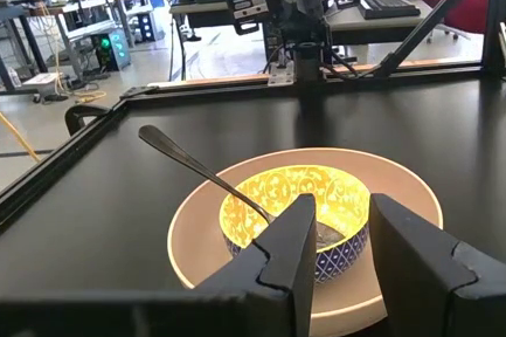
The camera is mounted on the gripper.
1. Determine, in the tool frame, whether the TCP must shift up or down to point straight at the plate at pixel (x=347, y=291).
You'd move down.
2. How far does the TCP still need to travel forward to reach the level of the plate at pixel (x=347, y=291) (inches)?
Close to 5.2in.
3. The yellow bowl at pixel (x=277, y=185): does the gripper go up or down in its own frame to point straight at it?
It's down.
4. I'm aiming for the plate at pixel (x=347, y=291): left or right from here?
Should be right.
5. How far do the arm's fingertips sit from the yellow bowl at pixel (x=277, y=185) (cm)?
The yellow bowl at pixel (x=277, y=185) is 23.4cm away.
